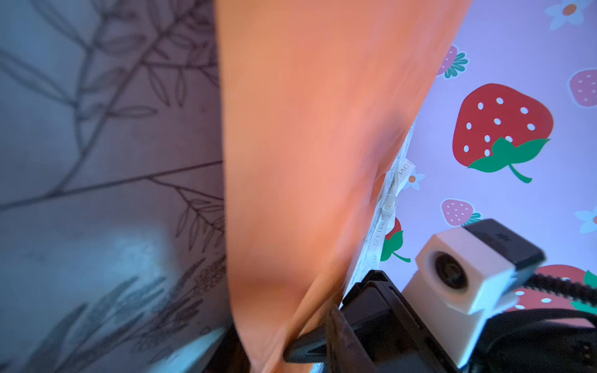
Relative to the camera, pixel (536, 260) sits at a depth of 10.3 cm.
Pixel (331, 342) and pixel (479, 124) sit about 64.8 cm from each other.
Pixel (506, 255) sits 10.4 cm from the camera.
